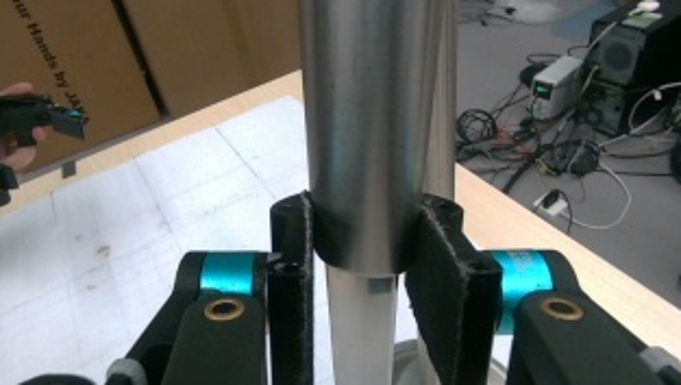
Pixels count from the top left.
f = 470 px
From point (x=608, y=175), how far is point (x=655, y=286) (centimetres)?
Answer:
44
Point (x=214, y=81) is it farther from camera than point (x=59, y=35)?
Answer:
yep
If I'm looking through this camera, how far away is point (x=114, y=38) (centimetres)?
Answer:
186
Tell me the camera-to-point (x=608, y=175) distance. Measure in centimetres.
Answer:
154
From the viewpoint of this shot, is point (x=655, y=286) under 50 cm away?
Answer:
nope
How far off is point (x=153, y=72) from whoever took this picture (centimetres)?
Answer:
197
